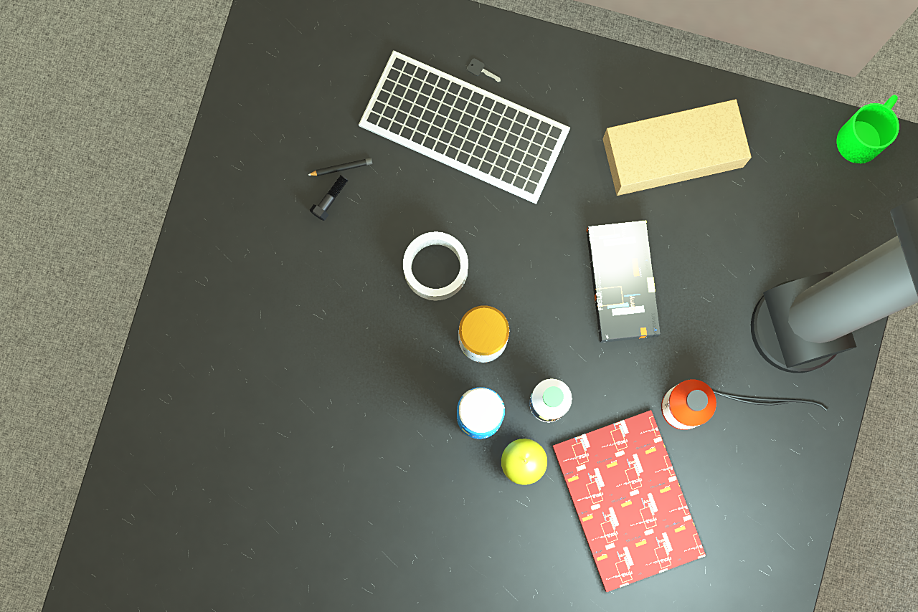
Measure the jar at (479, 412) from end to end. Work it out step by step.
Real span: about 7.6 cm
Endpoints: (471, 437), (488, 388)
Span in the image = sqrt((488 - 471)^2 + (437 - 388)^2) = 52 px
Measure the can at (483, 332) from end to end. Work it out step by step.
Real span: about 8.3 cm
Endpoints: (482, 362), (485, 306)
Span in the image = sqrt((485 - 482)^2 + (362 - 306)^2) = 56 px
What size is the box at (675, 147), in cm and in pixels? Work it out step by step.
Real span: about 20.9 cm
Endpoints: (609, 162), (744, 132)
Span in the image = sqrt((744 - 609)^2 + (162 - 132)^2) = 138 px
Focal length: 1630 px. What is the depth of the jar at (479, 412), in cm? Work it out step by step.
Depth = focal length * real span / span in the image = 1630 * 7.6 / 52 = 238.2 cm
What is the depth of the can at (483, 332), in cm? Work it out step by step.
Depth = focal length * real span / span in the image = 1630 * 8.3 / 56 = 241.6 cm
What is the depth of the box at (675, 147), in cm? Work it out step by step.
Depth = focal length * real span / span in the image = 1630 * 20.9 / 138 = 246.9 cm
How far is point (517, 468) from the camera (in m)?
2.41
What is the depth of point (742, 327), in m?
2.50
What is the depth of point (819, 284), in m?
2.23
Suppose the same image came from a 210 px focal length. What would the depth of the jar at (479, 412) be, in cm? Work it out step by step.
Depth = focal length * real span / span in the image = 210 * 7.6 / 52 = 30.7 cm
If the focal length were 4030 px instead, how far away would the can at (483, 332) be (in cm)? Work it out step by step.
Depth = focal length * real span / span in the image = 4030 * 8.3 / 56 = 597.3 cm
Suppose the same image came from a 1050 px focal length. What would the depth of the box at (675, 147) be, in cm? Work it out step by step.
Depth = focal length * real span / span in the image = 1050 * 20.9 / 138 = 159.0 cm
